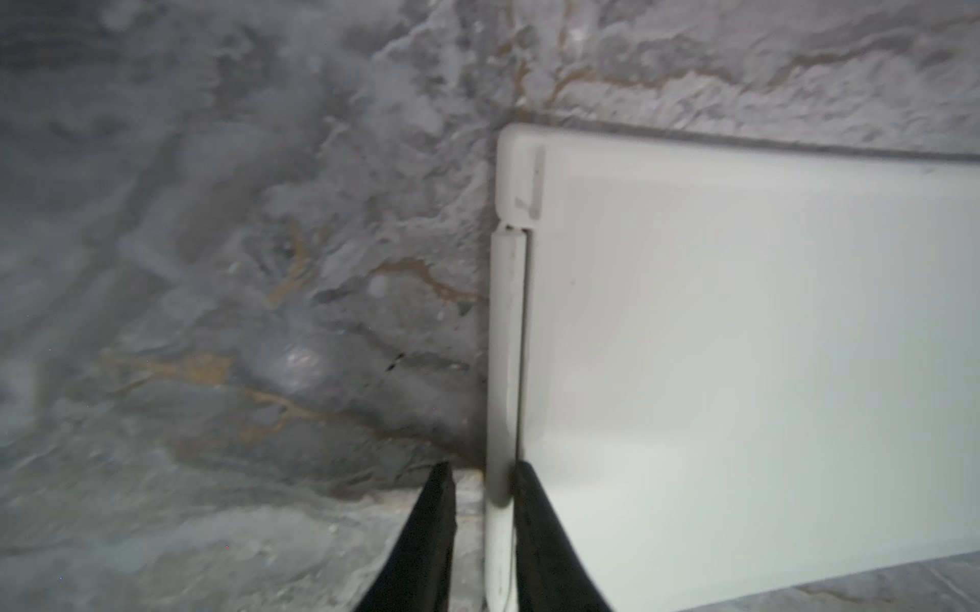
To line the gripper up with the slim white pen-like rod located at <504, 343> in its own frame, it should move 5 millimeters right and 36 millimeters up.
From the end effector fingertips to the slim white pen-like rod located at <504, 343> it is 38 millimeters.
